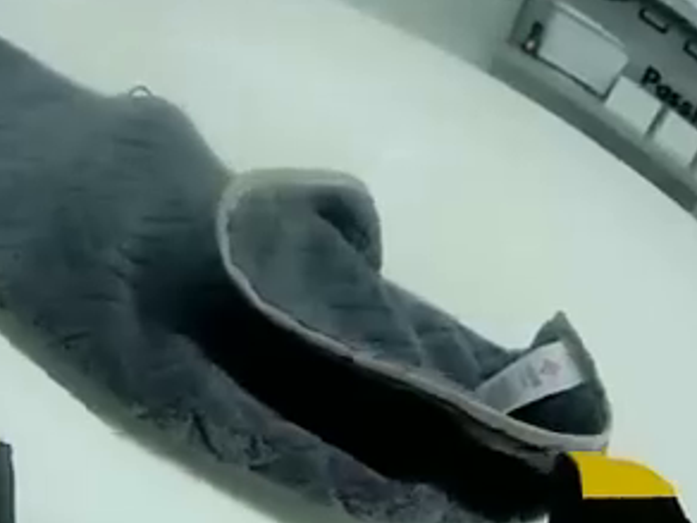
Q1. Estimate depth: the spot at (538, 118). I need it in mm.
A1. About 836 millimetres

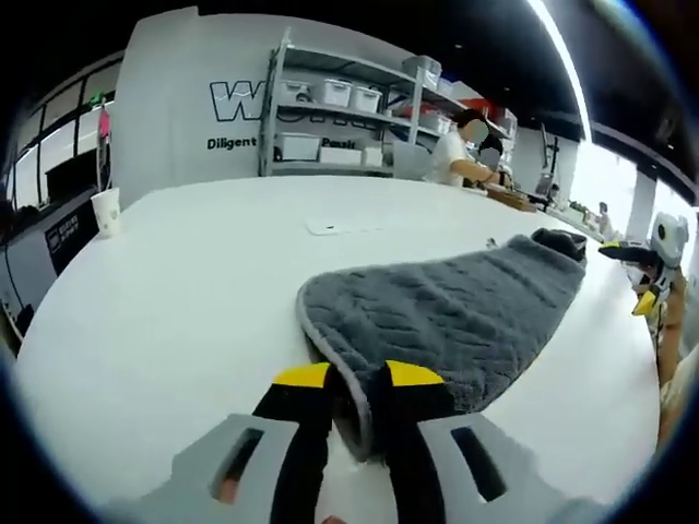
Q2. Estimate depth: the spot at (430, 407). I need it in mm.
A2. About 69 millimetres

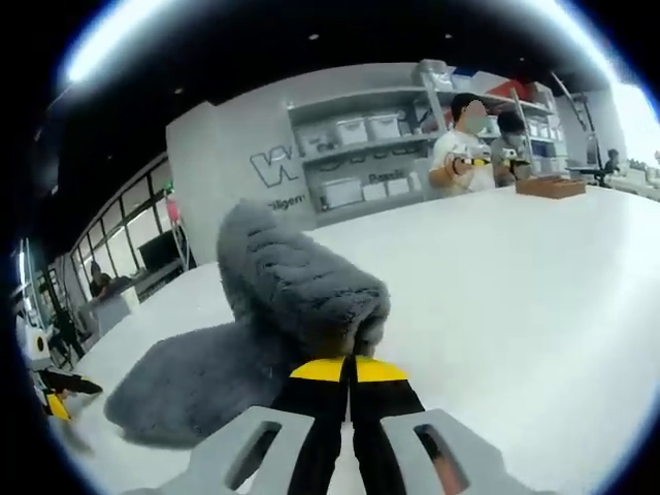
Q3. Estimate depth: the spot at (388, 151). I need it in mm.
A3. About 2450 millimetres

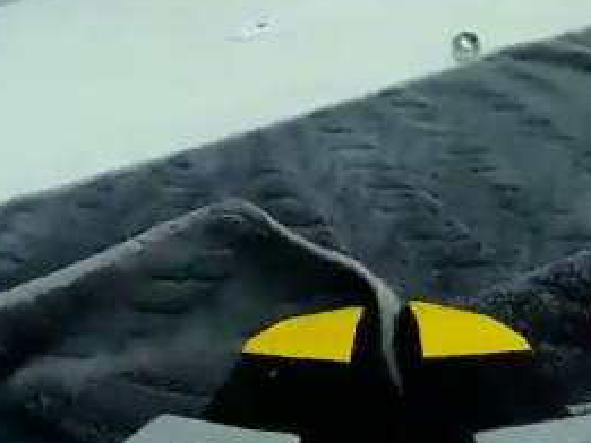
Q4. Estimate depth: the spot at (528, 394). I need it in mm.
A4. About 76 millimetres

